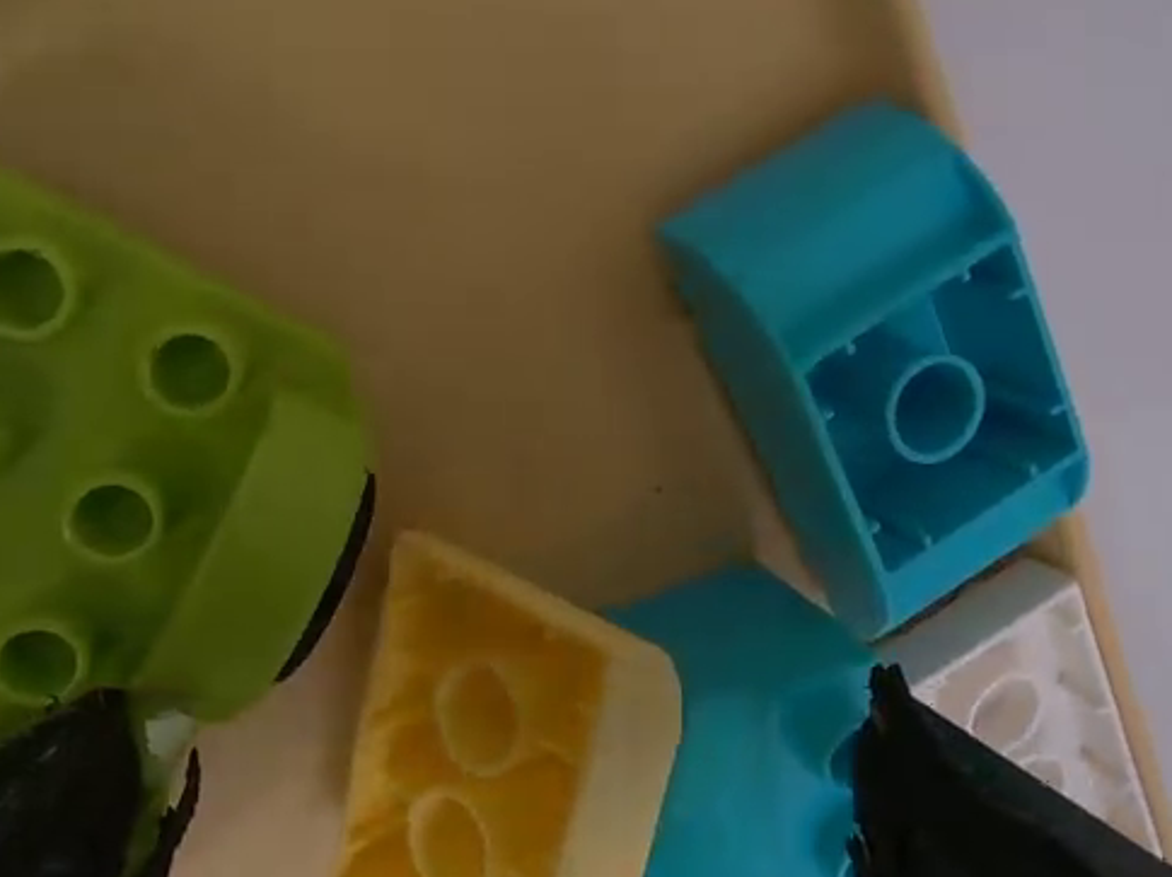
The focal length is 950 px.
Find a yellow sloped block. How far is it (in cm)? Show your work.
Position in the image: (503, 745)
Edge pixels: (357, 741), (659, 804)
Size in the image = √((659 - 357)² + (804 - 741)²) = 309 px
True size ≈ 3.7 cm
Depth = focal length × true size / size in the image = 950 × 3.7 / 309 = 11.4 cm
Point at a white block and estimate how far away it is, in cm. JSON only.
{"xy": [1035, 699], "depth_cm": 13.9}
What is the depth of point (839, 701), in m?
0.11
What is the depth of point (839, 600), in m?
0.13
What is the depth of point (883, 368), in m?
0.11
